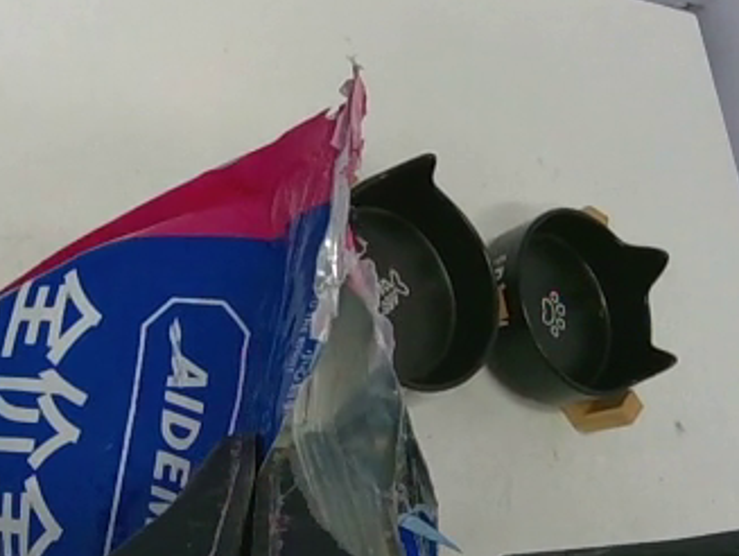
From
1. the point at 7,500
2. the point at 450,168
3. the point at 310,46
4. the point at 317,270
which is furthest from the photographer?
the point at 450,168

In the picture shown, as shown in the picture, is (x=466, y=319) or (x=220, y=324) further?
(x=466, y=319)

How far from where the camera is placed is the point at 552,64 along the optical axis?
2.403 feet

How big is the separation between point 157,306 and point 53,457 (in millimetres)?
35

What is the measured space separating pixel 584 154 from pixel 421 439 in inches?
11.70

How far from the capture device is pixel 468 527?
546mm

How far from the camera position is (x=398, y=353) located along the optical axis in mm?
521

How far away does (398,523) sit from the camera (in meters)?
0.129

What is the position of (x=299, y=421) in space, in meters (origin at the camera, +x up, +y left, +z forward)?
(-0.021, 0.010, 0.130)

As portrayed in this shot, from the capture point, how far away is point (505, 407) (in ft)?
1.948

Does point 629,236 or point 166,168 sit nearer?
point 166,168

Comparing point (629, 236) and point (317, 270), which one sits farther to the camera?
point (629, 236)

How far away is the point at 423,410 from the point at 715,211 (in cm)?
40.4

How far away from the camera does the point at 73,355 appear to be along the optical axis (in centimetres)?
15.8

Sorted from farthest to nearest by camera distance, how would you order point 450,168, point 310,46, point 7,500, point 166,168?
point 450,168 > point 310,46 > point 166,168 > point 7,500

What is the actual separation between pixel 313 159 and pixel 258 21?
1.428 feet

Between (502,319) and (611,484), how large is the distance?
166 mm

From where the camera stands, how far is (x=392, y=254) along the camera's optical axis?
0.540 m

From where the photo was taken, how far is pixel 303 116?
56.2 cm

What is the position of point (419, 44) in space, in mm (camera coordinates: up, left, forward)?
(162, -33, 645)

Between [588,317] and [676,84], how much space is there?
309 mm

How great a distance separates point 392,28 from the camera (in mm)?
633

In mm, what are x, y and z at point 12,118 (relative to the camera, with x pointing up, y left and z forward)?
(81, 181, 445)
